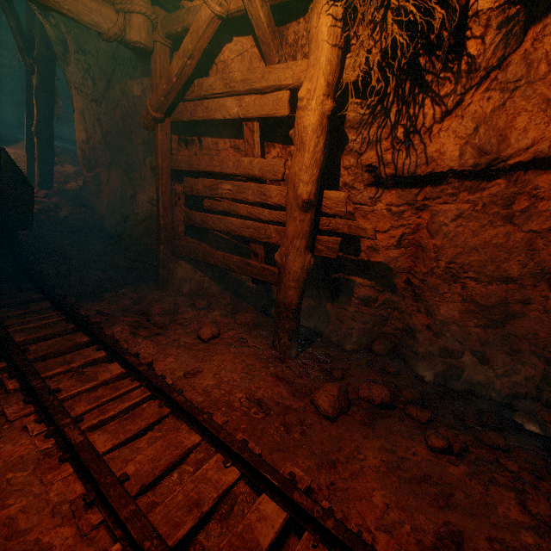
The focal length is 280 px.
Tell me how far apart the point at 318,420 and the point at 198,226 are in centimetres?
318

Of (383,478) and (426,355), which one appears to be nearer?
(383,478)

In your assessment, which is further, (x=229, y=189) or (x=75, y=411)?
(x=229, y=189)

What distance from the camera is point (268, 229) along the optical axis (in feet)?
11.8

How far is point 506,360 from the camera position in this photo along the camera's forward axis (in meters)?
3.12

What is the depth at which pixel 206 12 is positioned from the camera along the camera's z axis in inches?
121

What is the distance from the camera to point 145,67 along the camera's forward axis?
4484mm

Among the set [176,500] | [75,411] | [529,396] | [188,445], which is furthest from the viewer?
[529,396]

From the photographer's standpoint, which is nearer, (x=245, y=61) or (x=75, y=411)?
(x=75, y=411)

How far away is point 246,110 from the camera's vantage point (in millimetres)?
3426

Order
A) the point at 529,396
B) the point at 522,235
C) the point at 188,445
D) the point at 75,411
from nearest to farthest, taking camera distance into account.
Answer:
the point at 188,445 < the point at 75,411 < the point at 522,235 < the point at 529,396

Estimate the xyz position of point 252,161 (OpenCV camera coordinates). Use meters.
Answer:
(-0.29, -1.45, 3.51)

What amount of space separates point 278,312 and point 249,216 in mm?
1361

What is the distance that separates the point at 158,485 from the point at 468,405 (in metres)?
3.18

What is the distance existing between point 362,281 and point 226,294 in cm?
227

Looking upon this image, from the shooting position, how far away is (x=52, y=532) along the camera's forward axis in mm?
1504

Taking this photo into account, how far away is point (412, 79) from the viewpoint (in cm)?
260

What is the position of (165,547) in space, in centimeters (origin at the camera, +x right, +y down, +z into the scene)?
(-57, 140, 142)

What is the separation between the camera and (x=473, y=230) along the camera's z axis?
2.79m

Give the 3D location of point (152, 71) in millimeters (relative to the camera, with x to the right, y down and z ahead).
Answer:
(-1751, -2906, 3932)

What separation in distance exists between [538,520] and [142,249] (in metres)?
6.11

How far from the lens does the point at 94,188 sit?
7039 millimetres

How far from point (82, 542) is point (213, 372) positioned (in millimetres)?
1526
